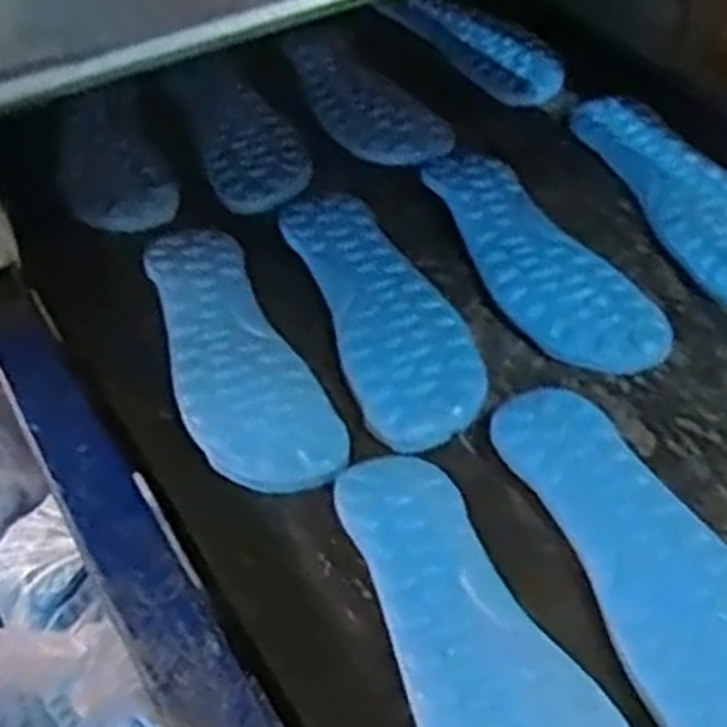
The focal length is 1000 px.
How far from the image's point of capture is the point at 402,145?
0.769 meters

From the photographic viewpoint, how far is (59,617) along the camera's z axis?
1066mm

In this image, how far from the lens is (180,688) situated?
448mm

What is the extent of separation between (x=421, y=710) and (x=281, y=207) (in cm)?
40.7

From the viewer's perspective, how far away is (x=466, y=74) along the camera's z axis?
2.626 feet

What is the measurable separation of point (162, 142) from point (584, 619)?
469mm

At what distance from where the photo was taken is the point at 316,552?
50.4cm

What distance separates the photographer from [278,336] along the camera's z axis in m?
0.615

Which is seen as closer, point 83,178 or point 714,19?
point 83,178

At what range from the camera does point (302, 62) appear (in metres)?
0.810

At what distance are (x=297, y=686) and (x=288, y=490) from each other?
0.107m

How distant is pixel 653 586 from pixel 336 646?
15.6 centimetres

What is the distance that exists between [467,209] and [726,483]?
271mm

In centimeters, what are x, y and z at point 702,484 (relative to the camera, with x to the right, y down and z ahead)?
(17.8, 6.4, 52.0)

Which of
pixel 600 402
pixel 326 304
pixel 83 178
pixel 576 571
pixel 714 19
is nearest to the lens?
pixel 576 571

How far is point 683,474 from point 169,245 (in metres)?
0.365

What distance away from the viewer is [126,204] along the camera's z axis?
28.42 inches

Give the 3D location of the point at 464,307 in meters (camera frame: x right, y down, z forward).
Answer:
(0.063, -0.034, 0.635)

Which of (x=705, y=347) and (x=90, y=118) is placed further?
(x=90, y=118)

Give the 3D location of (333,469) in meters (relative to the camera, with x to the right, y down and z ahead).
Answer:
(-0.016, 0.057, 0.534)

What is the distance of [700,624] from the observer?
44.9cm

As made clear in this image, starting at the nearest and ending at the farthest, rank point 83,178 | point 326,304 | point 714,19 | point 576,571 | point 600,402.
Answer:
point 576,571
point 600,402
point 326,304
point 83,178
point 714,19

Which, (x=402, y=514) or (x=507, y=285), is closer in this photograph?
(x=402, y=514)
